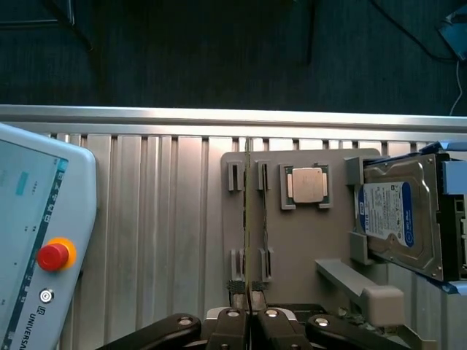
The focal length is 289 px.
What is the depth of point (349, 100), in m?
1.25
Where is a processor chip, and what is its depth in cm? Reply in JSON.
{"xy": [305, 184], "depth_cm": 35.6}
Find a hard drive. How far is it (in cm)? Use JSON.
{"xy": [398, 219], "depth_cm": 27.1}
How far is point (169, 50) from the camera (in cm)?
122.9
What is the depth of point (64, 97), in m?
1.20
